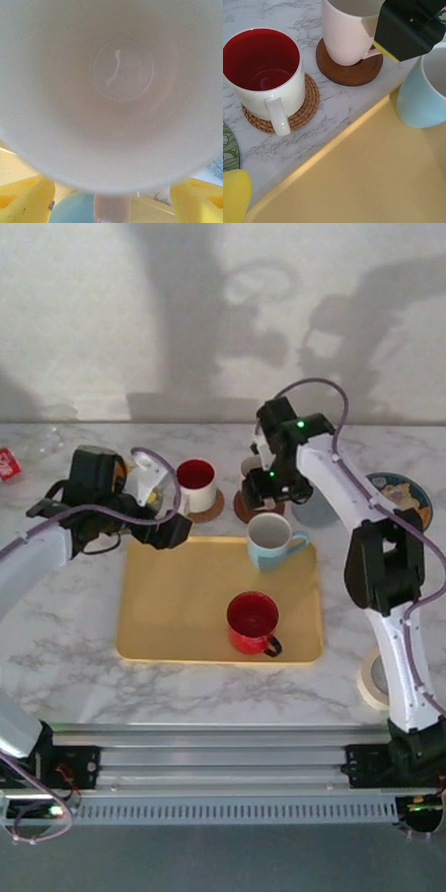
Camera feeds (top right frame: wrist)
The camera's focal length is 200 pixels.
distance, fingertips to the woven coaster located at <307, 103>: 7.9 inches.
the wooden coaster located at <349, 73> fingertip range: 9.2 inches.
